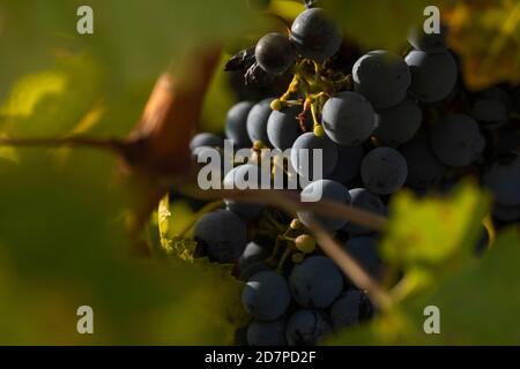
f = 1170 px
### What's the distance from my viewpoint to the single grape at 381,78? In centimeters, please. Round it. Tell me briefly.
About 26 cm from the camera.

